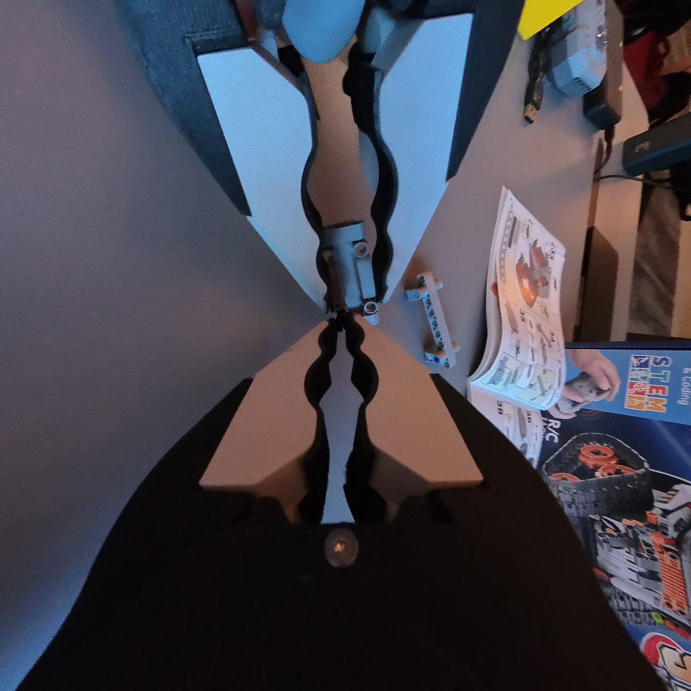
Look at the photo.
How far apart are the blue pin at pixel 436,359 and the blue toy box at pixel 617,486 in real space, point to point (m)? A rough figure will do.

0.19 m.

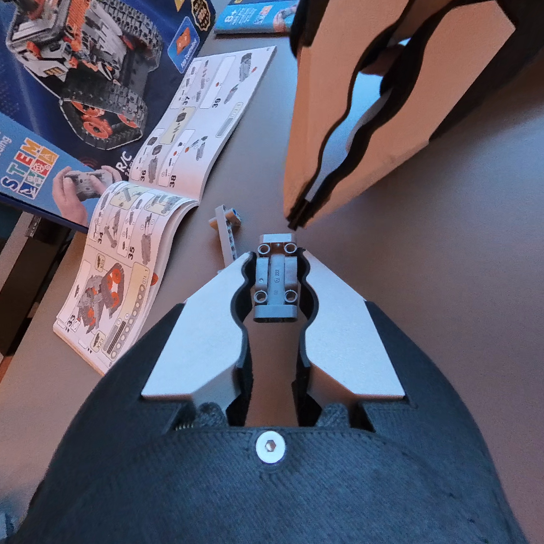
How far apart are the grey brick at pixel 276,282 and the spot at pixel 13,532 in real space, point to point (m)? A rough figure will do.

0.33 m.

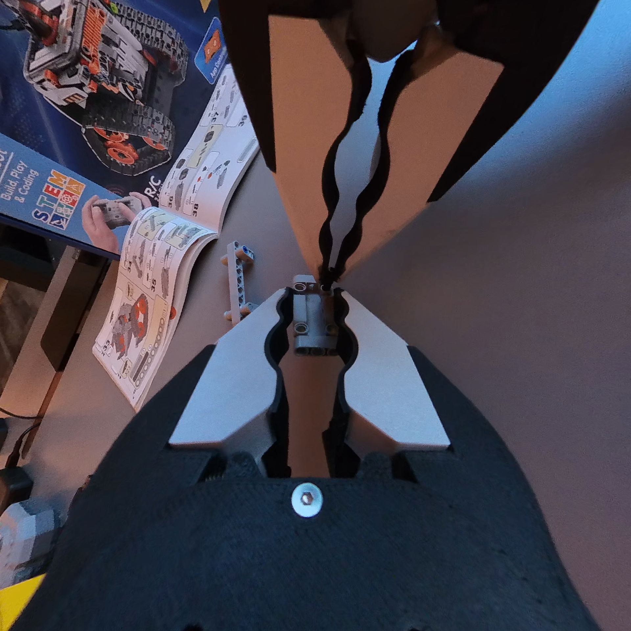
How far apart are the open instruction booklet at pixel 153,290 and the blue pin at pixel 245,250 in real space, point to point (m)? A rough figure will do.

0.11 m.

